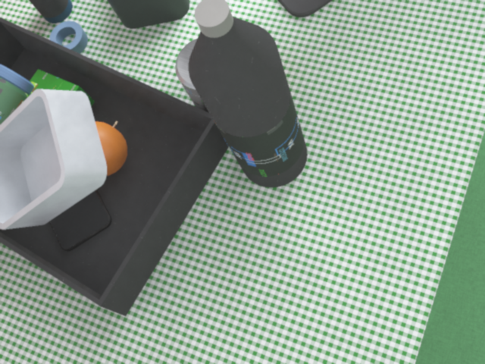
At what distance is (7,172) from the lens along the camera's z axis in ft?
2.583

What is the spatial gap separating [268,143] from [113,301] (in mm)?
259

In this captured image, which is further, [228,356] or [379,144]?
[379,144]

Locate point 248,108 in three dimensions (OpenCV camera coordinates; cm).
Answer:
(0.6, -6.9, 58.9)

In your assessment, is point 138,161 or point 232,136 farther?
point 138,161

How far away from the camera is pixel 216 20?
513 mm

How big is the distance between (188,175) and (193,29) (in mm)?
259

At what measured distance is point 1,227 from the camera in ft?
2.464

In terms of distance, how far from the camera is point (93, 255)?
2.636ft

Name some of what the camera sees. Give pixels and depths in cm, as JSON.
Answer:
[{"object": "bottle", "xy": [247, 95], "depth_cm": 57.0}]

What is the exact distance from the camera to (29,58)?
940 mm

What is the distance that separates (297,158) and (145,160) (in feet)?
0.710

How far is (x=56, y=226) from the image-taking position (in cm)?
82.0

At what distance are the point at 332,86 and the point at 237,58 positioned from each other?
0.983ft

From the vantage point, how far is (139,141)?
2.783 ft

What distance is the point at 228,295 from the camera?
29.53 inches

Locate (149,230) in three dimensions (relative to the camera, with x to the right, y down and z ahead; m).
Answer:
(-0.108, 0.057, 0.725)
